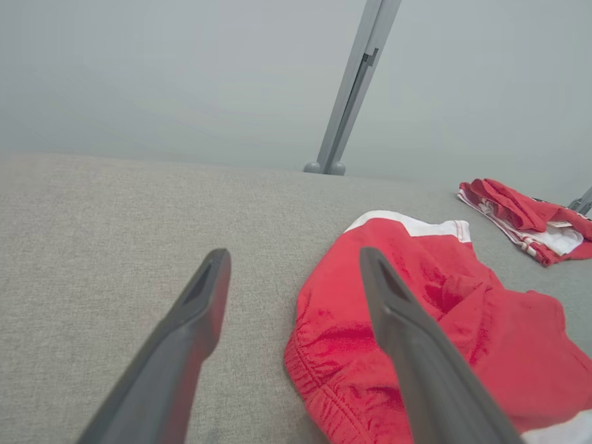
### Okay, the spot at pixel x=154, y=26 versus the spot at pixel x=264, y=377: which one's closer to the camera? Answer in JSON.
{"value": "spot at pixel x=264, y=377"}

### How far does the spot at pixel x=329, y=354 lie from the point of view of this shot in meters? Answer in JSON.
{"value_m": 0.211}

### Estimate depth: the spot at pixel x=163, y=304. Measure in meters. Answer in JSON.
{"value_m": 0.242}

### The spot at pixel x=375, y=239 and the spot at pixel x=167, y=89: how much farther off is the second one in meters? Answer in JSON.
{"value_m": 0.295}

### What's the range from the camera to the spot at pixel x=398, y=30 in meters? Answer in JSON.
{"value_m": 0.646}

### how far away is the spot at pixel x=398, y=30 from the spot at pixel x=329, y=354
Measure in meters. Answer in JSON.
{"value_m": 0.664}

